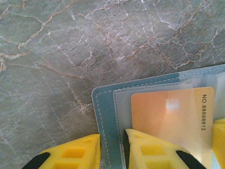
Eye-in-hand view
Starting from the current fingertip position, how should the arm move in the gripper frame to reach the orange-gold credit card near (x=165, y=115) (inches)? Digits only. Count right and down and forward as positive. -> +1.4, -0.5, +0.2
